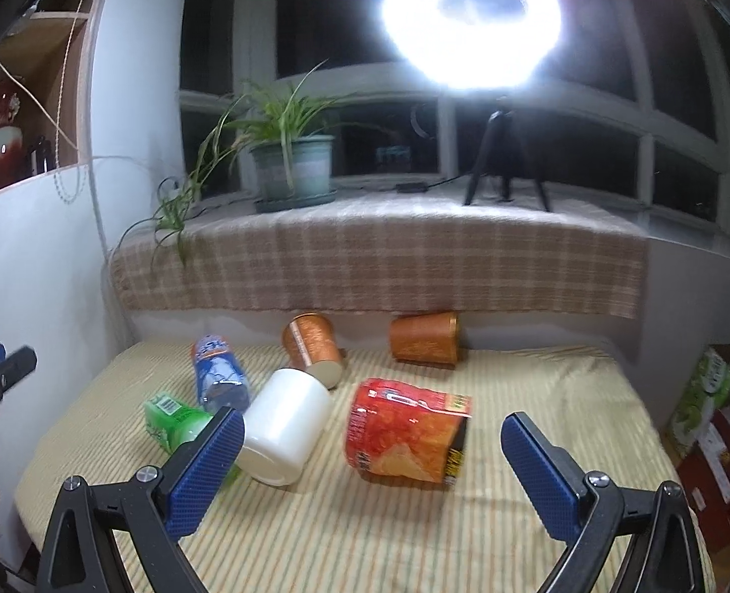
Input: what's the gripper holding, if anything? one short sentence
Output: The gripper isn't holding anything.
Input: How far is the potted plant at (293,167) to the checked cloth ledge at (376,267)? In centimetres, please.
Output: 22.0 cm
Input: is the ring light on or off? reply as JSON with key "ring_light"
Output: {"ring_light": "on"}
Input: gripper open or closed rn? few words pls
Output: Wide open
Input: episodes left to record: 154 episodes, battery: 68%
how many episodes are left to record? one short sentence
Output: There are 154 episodes left to record.
